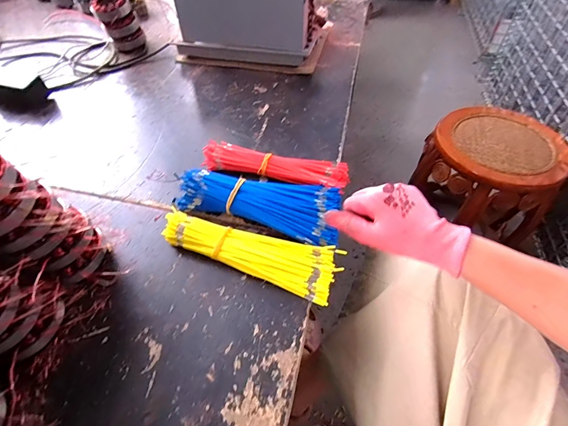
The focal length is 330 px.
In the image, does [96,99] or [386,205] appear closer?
[386,205]

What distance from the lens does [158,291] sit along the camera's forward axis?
424 millimetres

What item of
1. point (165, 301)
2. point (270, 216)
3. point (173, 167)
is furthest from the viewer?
point (173, 167)

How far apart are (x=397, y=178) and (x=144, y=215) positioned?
1054 mm

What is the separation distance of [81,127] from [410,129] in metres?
1.311

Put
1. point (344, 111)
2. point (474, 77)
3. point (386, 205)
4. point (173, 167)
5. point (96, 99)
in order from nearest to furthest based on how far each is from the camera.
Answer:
point (386, 205) < point (173, 167) < point (344, 111) < point (96, 99) < point (474, 77)

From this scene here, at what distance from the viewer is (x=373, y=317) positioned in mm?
477

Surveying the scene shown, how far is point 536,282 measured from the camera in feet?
1.054

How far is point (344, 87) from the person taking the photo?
70.7cm

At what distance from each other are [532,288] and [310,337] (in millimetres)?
479

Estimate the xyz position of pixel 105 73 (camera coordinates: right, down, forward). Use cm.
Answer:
(-43.1, -33.7, 76.8)

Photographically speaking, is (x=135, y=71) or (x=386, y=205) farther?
(x=135, y=71)

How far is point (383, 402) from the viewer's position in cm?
41.8

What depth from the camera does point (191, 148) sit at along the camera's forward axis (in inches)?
23.34

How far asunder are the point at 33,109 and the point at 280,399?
0.776m

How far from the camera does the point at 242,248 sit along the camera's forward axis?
0.433 m

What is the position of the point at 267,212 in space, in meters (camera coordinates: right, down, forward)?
(-0.024, -0.002, 0.463)

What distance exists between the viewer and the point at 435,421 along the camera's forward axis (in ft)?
1.275

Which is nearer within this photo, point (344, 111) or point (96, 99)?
point (344, 111)

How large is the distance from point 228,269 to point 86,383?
19.9 cm

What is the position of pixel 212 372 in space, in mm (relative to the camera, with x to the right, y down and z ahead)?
(-80, 176, 363)

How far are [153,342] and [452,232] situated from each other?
1.173ft

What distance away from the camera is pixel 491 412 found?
1.247 feet
